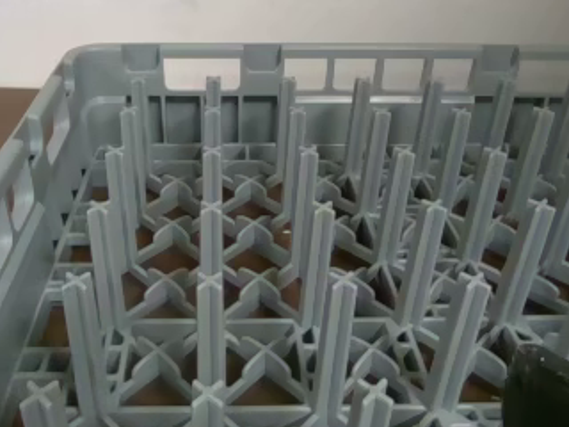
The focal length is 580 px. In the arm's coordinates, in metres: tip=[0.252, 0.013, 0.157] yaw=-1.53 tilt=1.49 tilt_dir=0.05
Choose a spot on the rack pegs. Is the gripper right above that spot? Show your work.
Rack pegs: at (379, 269)
Where the gripper would land: below the picture
Gap right in the picture ~ 0.090 m
Gap up in the picture ~ 0.211 m
Picture right, in the arm's axes = (cos(yaw), sin(yaw)) = (cos(-1.53), sin(-1.53)) = (0.041, -0.999)
Picture up, in the arm's axes = (-sin(yaw), cos(yaw)) = (0.999, 0.041)
Move = gap right * picture right + gap up * picture up = 0.090 * (0.041, -0.999) + 0.211 * (0.999, 0.041) = (0.214, -0.081) m
Target = tip + move = (0.252, 0.013) + (0.214, -0.081) = (0.466, -0.068) m
Distance to move = sqrt(0.214**2 + (-0.081)**2) = 0.229 m
Lined up (within 0.02 m)? 0.229 >= 0.02, so no
